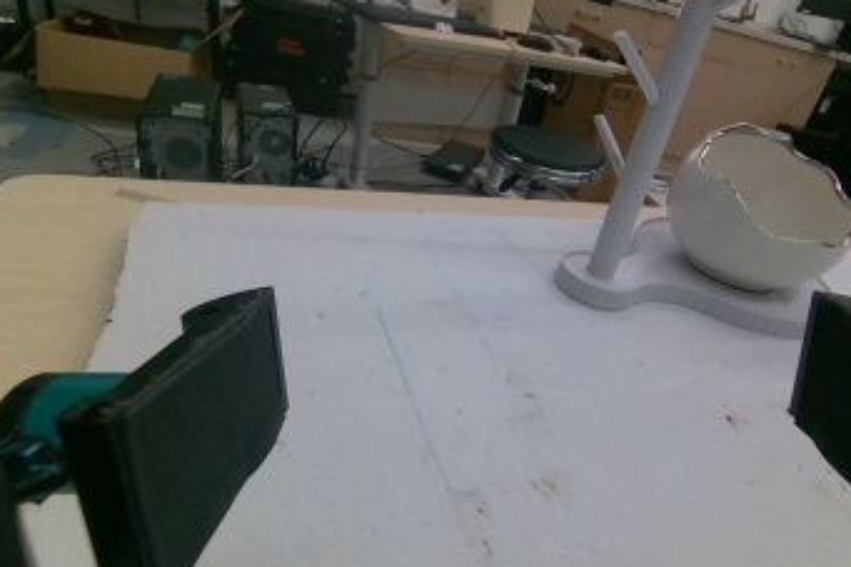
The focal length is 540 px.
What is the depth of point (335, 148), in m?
2.328
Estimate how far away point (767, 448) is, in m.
0.288
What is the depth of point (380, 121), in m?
2.577
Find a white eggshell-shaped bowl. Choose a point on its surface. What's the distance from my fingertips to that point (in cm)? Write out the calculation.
Where the fingertips would meet: at (530, 318), depth ≈ 11.4 cm
White eggshell-shaped bowl: at (762, 198), depth ≈ 44.7 cm
Forward = object depth - fingertip depth = 44.7 - 11.4 = 33.3 cm
Right of the fingertips ≈ 22.0 cm
Down from the fingertips ≈ -7.7 cm
Total distance = sqrt(forward^2 + right^2 + down^2) = sqrt(33.3^2 + 22.0^2 + (-7.7)^2) = 40.6 cm
